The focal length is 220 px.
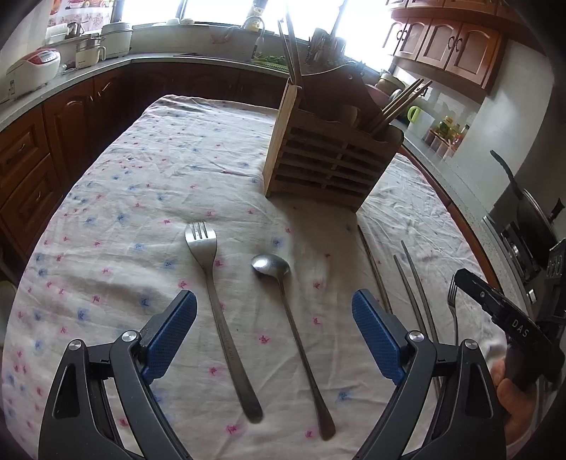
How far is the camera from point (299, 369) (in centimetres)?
14.4

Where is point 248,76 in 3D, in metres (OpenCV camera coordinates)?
(-0.133, -0.860, 0.984)

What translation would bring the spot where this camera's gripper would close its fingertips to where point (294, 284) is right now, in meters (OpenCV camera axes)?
(0.021, 0.013, 0.065)

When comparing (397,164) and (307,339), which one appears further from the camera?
(397,164)

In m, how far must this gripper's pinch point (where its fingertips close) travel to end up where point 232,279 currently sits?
0.06

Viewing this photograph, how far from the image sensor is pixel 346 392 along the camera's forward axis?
13.6 centimetres

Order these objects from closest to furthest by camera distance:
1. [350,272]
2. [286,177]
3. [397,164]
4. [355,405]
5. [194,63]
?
[355,405] < [350,272] < [286,177] < [397,164] < [194,63]

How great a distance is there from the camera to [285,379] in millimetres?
137

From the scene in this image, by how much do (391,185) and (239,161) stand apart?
331 mm

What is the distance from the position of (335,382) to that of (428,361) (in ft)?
0.39

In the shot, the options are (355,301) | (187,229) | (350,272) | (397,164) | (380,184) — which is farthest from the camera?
(397,164)

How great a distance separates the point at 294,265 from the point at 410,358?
15.4cm

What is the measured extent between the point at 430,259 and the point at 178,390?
1.241 feet

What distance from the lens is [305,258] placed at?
0.22m

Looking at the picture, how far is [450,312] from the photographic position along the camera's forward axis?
0.738ft

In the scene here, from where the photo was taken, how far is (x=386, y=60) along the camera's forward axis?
131.9 centimetres

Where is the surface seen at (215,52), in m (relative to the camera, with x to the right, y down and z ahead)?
(-0.427, -1.353, 1.194)

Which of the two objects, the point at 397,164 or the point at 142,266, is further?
the point at 397,164

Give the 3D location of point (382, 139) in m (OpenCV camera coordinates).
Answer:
(0.144, -0.122, 0.242)

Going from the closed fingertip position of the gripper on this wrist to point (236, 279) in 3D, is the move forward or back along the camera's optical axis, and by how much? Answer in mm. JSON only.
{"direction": "forward", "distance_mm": 52}

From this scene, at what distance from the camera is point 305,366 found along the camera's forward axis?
147 mm

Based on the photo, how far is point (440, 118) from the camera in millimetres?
972

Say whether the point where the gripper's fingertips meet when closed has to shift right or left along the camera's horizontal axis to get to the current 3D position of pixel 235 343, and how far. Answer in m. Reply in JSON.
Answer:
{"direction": "left", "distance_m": 0.027}

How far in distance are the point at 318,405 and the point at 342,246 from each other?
174mm

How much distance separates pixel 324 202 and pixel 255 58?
1.29 meters

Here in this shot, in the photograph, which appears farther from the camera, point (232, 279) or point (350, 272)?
point (350, 272)

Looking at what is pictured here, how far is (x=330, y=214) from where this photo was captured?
0.28 metres
